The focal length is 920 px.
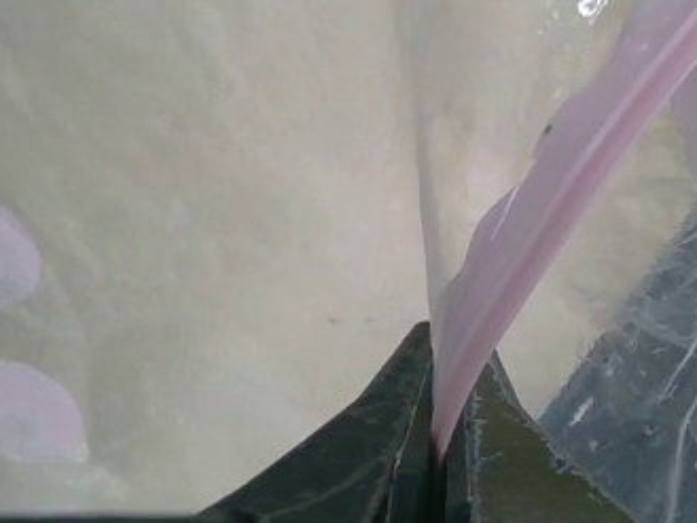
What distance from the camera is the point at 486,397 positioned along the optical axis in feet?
0.36

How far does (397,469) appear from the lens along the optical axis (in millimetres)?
88

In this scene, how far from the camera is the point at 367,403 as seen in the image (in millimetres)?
108

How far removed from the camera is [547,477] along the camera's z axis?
3.34 inches

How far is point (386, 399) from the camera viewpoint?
10.9cm

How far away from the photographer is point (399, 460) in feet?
0.30
